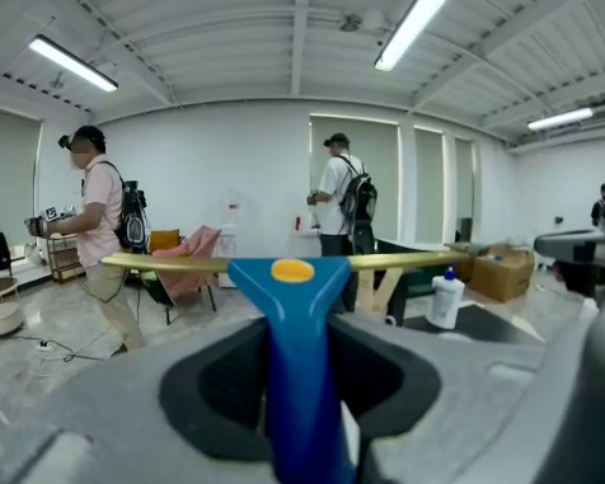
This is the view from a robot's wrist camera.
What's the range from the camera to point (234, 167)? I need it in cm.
About 250.4 centimeters from the camera.

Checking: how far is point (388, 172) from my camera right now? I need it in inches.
Roughly 113.9 inches.

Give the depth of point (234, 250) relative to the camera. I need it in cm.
About 235.7 centimeters from the camera.

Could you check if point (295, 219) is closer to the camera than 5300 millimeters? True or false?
True

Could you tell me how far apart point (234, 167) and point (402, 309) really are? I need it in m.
My estimate is 2.683 meters.

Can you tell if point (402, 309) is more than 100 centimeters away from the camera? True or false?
False

